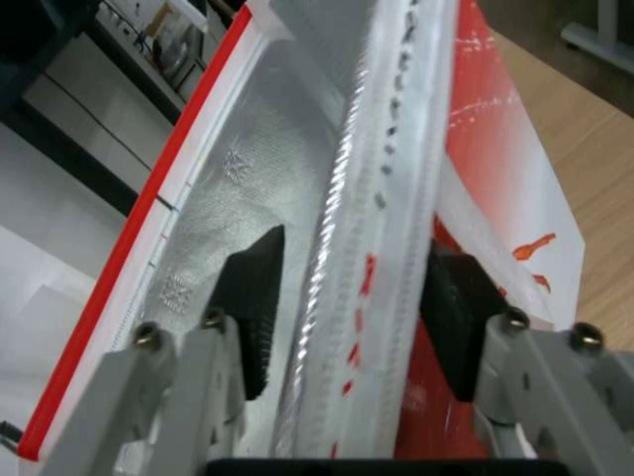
For this image, determine the depth of pixel (573,173).
=> around 32.8 centimeters
For this image, determine the depth of pixel (584,220).
=> around 30.5 centimeters
For this image, determine the depth of pixel (590,220).
=> around 30.3 centimeters
For this image, determine the depth of pixel (4,316).
=> around 66.7 centimeters
For this image, determine the depth of pixel (56,297).
=> around 67.0 centimeters
For this image, determine the depth of pixel (609,35).
=> around 110.0 centimeters
